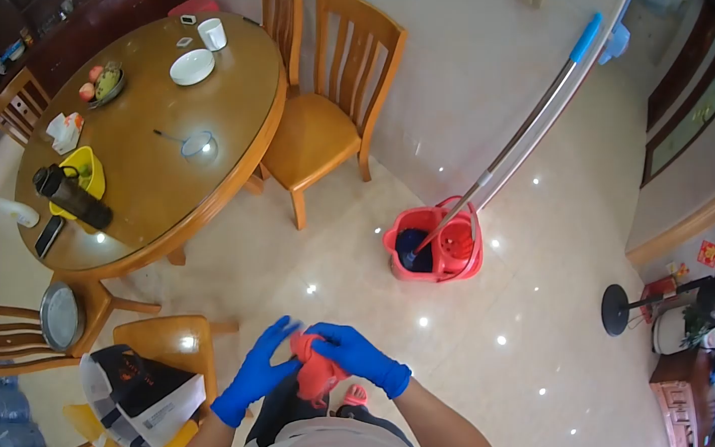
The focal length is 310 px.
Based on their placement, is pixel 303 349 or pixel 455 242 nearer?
pixel 303 349

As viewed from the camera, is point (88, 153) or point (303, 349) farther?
point (88, 153)

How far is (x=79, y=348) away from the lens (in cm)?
80.8

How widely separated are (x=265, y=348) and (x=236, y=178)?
0.51 meters

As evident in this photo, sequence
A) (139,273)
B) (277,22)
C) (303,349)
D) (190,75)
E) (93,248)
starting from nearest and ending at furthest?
(303,349) → (93,248) → (190,75) → (277,22) → (139,273)

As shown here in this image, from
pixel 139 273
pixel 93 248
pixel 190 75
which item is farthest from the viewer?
pixel 139 273

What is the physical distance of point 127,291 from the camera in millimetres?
1340

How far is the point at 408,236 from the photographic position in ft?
4.41

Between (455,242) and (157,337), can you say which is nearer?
(157,337)

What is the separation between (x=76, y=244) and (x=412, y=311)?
1.40 m

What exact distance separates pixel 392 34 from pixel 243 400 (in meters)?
0.97

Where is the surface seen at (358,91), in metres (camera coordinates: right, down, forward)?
(0.017, -0.512, 1.135)

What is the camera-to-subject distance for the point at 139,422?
51.2 centimetres

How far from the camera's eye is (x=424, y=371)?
1350mm

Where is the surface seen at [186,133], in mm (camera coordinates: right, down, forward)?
(-493, -270, 785)

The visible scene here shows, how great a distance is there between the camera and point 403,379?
38.8 centimetres

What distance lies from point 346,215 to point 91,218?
1152 mm

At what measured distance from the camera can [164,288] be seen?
53.93 inches

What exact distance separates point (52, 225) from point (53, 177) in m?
0.36

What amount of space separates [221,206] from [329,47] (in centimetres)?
79.8

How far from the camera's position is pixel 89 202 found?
0.58m

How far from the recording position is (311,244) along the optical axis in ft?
4.79

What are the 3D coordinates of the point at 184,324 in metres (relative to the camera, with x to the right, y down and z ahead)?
(-0.575, 0.347, 0.890)
